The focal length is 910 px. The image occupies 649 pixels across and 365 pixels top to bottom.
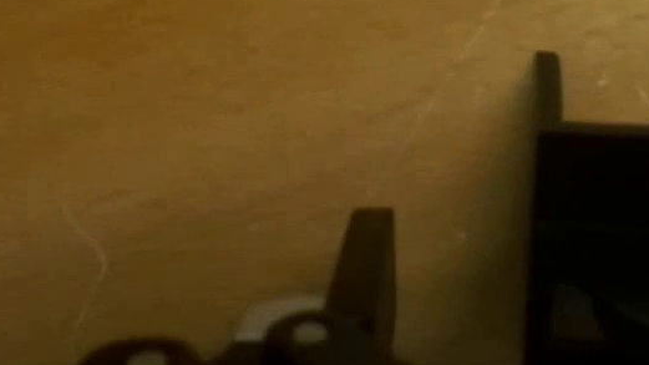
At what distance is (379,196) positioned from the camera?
0.617 ft

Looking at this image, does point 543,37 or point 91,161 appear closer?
point 543,37

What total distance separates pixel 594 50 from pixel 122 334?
127 millimetres

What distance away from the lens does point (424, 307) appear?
0.201 meters

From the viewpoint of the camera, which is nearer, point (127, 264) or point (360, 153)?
point (360, 153)

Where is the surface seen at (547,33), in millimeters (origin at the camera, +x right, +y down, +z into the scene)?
(41, -27, 162)

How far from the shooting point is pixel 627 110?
16.6cm

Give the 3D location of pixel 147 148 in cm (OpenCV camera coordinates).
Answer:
(-3.5, -0.7, 19.4)

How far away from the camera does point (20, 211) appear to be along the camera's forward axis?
0.686 ft

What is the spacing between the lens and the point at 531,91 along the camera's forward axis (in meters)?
0.169

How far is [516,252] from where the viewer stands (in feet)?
0.618

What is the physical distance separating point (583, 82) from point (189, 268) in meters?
0.095

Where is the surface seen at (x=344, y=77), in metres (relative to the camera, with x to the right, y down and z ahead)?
(0.004, -0.020, 0.176)

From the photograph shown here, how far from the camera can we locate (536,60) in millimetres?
163

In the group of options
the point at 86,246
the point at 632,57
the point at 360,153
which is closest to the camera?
the point at 632,57

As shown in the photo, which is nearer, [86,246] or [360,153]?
[360,153]

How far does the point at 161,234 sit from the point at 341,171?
0.144 ft

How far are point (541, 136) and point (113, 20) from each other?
0.283ft

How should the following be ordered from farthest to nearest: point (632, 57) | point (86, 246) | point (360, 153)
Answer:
1. point (86, 246)
2. point (360, 153)
3. point (632, 57)

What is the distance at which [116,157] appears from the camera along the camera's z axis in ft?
0.645

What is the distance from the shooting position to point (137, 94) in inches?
7.37

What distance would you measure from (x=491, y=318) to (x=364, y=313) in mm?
78

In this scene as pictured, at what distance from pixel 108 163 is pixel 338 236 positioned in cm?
4.9
